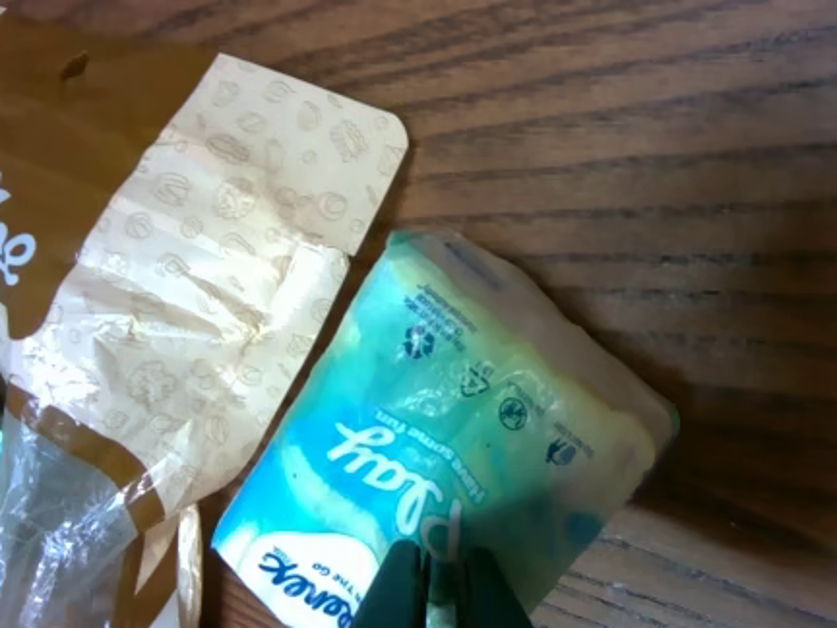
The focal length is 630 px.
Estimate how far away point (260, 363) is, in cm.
11.7
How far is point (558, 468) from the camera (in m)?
0.093
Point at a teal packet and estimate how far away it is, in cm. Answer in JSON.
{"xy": [473, 435], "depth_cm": 9.3}
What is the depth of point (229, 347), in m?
0.113
